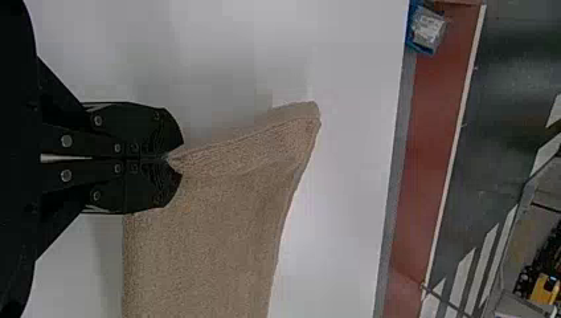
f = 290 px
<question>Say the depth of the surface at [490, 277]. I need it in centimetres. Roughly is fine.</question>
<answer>521 centimetres.</answer>
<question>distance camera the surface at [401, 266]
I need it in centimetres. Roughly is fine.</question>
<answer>269 centimetres.</answer>
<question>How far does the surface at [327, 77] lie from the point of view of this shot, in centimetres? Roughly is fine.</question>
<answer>32 centimetres.</answer>
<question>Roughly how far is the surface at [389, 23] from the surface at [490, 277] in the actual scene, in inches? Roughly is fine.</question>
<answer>258 inches.</answer>
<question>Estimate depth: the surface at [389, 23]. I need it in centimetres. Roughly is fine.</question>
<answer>35 centimetres.</answer>
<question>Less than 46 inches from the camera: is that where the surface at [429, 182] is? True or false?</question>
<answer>False.</answer>
